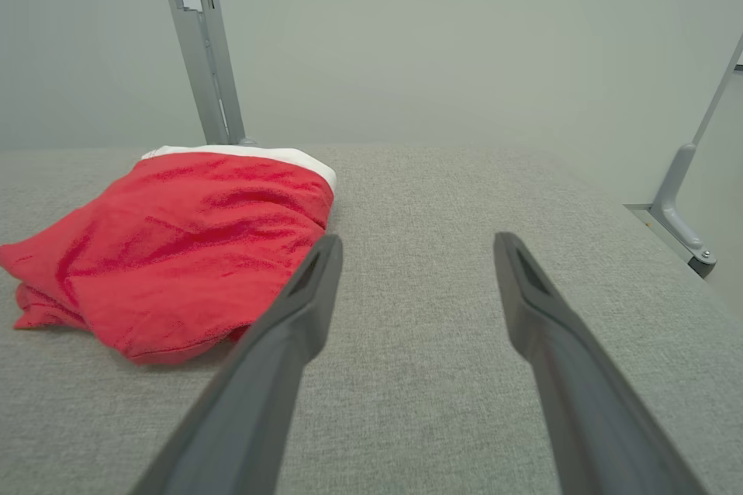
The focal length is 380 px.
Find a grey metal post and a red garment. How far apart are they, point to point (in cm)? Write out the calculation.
Grey metal post: pixel (198, 24), depth: about 61.6 cm
Red garment: pixel (157, 271), depth: about 21.4 cm
Difference in the image plane: about 39.2 cm
Depth difference = 61.6 - 21.4 = 40.2 cm
Distance = sqrt(difference in the image plane^2 + depth difference^2) = sqrt(39.2^2 + 40.2^2) = 56.1 cm
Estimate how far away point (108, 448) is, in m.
0.164
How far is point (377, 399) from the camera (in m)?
0.191
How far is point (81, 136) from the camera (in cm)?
69.5
